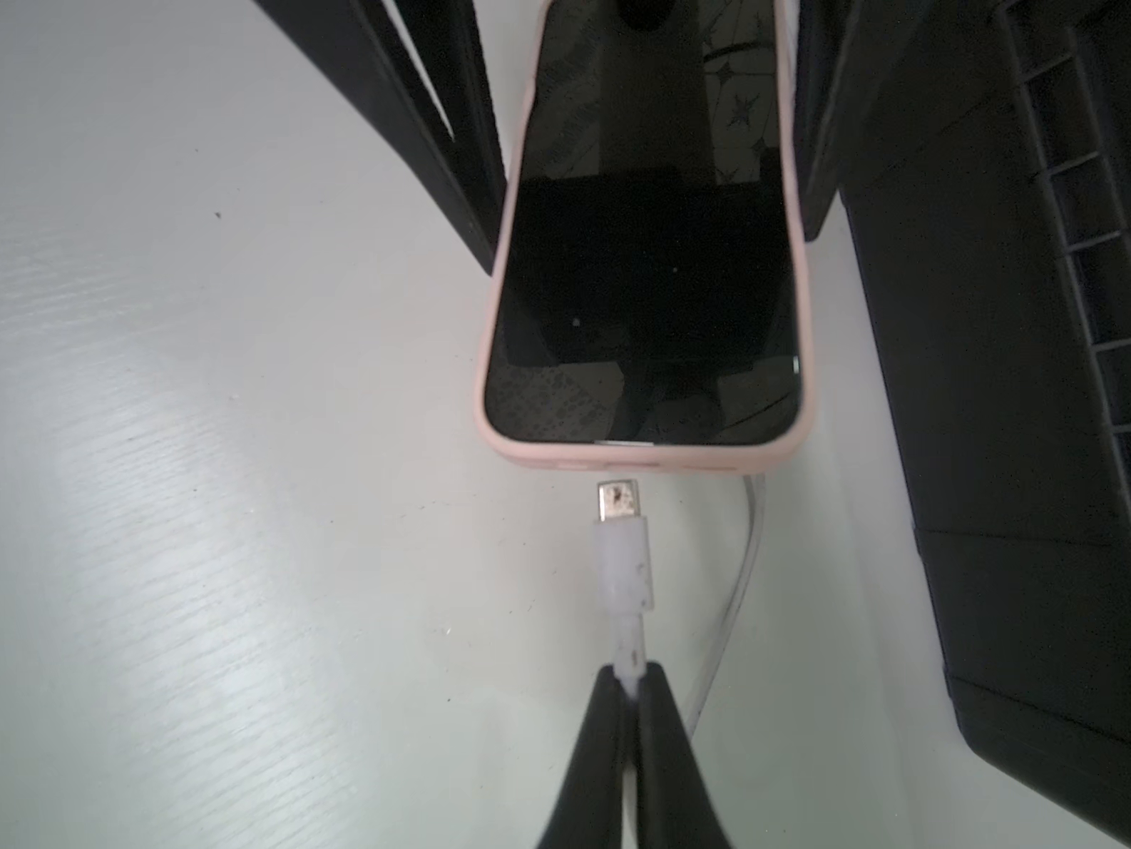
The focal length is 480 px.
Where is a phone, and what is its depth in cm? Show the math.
Location: (648, 337)
Opposite edges: (500, 236), (801, 236)
Span in the image = 801 - 500 = 301 px
Actual span: about 6.7 cm
Distance = focal length * actual span / span in the image = 480 * 6.7 / 301 = 10.7 cm
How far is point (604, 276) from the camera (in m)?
0.105
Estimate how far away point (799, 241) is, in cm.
10.3
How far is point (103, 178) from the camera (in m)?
0.160
